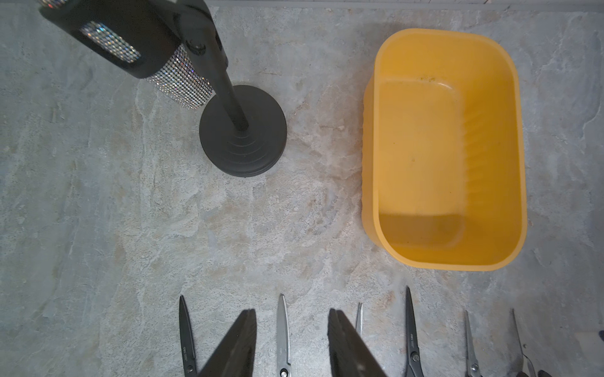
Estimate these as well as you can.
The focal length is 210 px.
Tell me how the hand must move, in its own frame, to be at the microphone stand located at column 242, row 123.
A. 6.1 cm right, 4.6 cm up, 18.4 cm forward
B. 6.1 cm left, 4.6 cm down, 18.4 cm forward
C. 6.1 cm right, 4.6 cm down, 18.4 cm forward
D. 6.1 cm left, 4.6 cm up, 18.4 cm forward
D
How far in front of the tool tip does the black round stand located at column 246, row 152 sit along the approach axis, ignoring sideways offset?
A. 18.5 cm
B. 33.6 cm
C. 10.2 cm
A
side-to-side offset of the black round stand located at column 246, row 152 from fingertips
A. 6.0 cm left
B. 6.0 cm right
A
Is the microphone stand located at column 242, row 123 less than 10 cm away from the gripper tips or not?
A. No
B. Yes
A
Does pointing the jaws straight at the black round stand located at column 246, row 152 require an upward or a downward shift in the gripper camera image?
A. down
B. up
B
